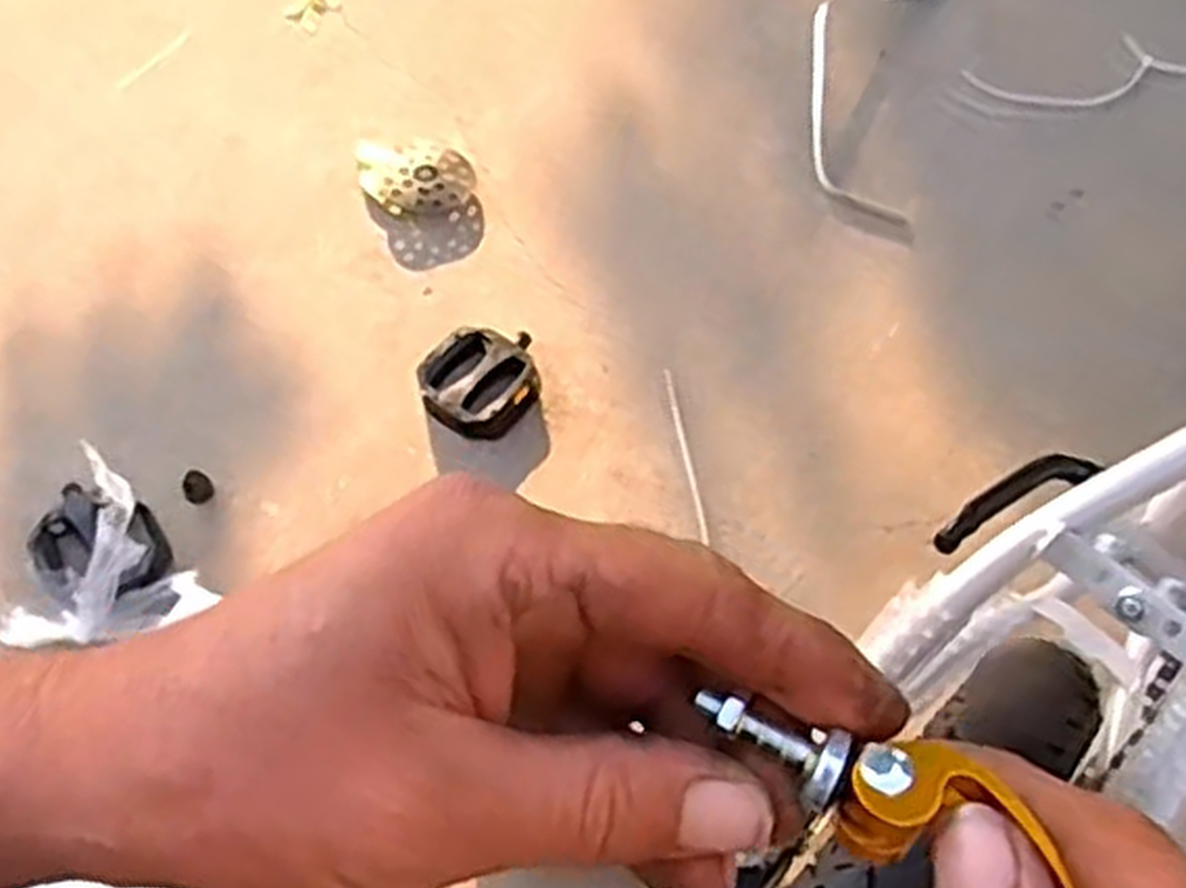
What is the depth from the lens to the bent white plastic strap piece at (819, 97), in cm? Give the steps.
Opposite edges: (819, 3), (904, 234)
Real span across the line of sight ≈ 19.9 cm
Apparent span = √((904 - 819)² + (234 - 3)²) = 246 px
Focal length ≈ 1210 px
Distance from the camera = focal length × real span / apparent span = 1210 × 19.9 / 246 = 97.9 cm
